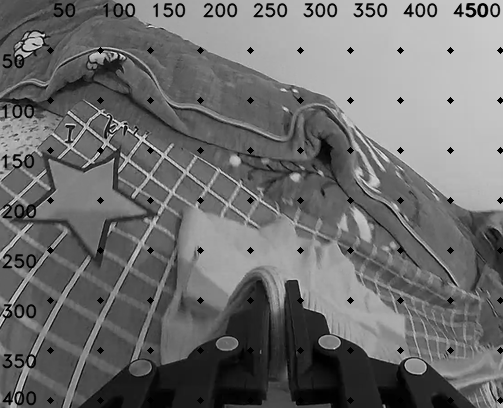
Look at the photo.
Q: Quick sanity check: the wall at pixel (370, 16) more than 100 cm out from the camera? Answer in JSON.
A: {"answer": false}
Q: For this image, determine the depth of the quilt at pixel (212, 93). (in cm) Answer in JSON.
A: {"answer_cm": 47.3}
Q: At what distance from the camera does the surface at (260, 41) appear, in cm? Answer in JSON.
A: {"answer_cm": 73.8}
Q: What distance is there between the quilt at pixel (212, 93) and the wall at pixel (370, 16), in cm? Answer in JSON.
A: {"answer_cm": 57.3}
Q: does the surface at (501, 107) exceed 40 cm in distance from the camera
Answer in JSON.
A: {"answer": true}
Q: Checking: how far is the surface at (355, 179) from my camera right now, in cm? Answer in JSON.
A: {"answer_cm": 52.8}
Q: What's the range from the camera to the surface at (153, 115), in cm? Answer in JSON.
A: {"answer_cm": 43.1}
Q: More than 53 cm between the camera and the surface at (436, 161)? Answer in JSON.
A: {"answer": true}
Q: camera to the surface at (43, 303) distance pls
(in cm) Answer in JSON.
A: {"answer_cm": 18.9}
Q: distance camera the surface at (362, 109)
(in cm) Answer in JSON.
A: {"answer_cm": 77.9}
